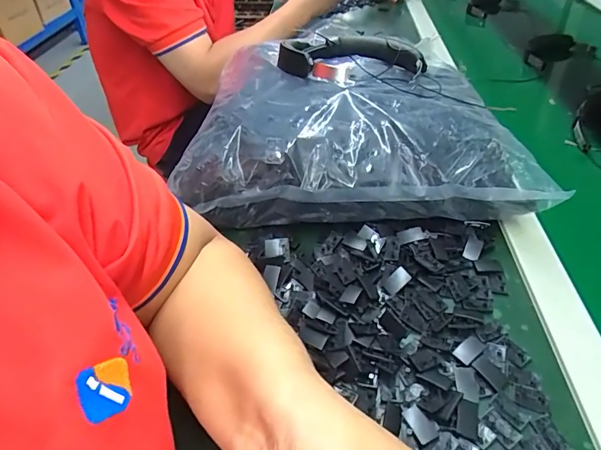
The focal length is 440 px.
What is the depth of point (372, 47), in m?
0.507
